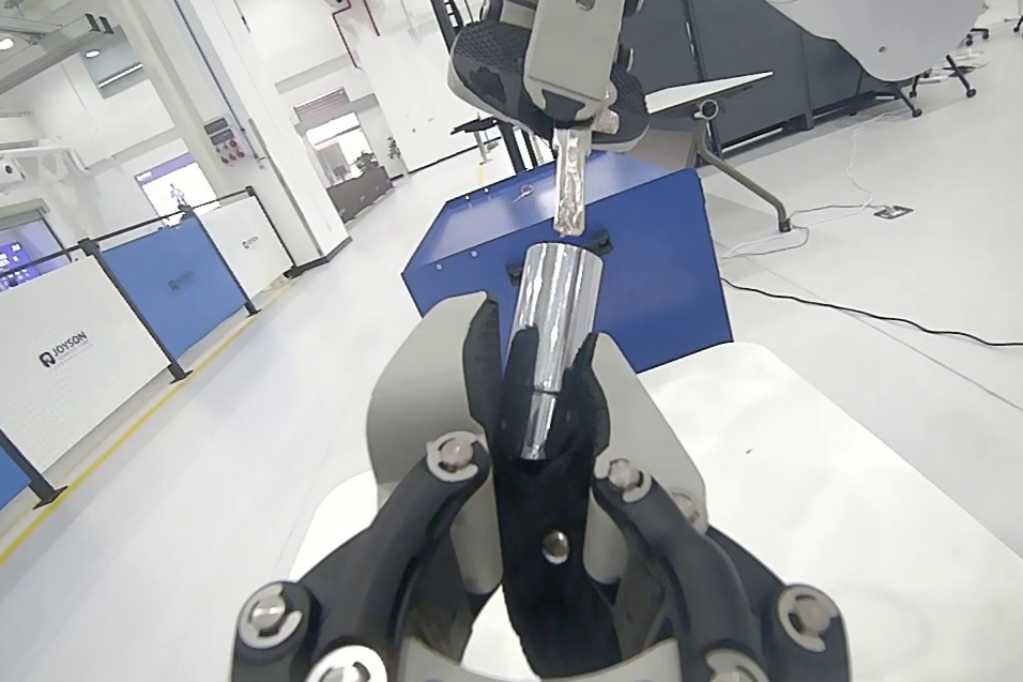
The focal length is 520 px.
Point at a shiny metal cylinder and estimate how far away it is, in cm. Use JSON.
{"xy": [559, 290], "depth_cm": 12.1}
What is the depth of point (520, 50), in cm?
14.7
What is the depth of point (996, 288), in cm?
156.1
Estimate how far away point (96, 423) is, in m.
3.13
